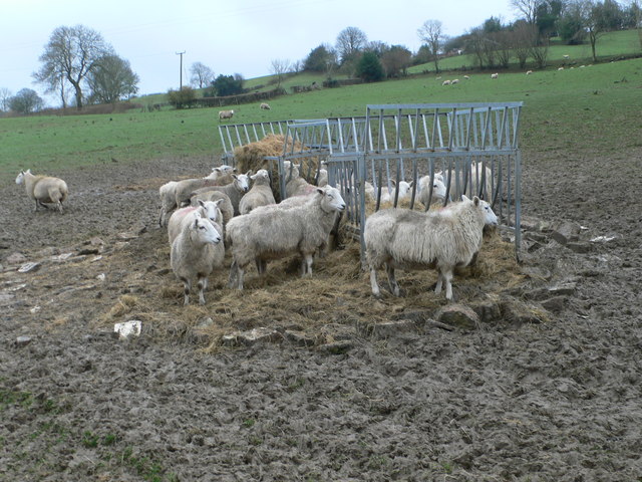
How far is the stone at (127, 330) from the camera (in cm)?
742.6
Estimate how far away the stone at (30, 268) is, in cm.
1109.4
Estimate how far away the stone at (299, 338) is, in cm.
684.0
